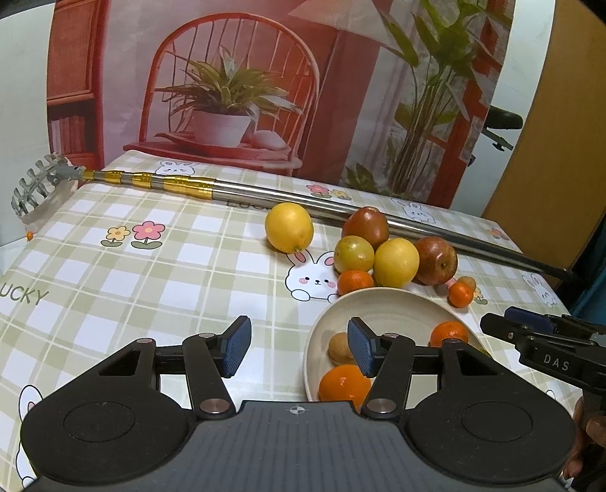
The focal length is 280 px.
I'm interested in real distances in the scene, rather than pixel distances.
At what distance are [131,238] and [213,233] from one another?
0.099 meters

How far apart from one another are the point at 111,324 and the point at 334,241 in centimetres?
27.7

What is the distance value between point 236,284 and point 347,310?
10.9 centimetres

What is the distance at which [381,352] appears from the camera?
0.095 meters

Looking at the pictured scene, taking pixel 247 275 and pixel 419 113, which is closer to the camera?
pixel 247 275

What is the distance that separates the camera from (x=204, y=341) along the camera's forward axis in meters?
0.094

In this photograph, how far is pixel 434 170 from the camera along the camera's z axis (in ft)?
2.340

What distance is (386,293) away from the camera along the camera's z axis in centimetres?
27.0

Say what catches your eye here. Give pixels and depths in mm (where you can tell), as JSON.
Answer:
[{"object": "long metal telescopic pole", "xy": [302, 200]}, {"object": "bowl", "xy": [379, 293], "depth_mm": 268}, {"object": "checked tablecloth", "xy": [133, 288], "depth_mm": 234}]

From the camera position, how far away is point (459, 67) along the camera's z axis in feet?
1.704

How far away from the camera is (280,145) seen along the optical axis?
25.33 inches

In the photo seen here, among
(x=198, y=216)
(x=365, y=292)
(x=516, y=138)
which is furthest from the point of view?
(x=516, y=138)

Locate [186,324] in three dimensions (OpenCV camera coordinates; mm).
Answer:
(-94, 58, 222)

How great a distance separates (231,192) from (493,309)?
0.402 meters

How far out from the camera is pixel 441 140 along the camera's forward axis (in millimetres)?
656

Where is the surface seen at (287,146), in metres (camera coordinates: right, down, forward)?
(-0.025, -0.263, 0.647)

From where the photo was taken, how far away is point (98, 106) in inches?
19.11
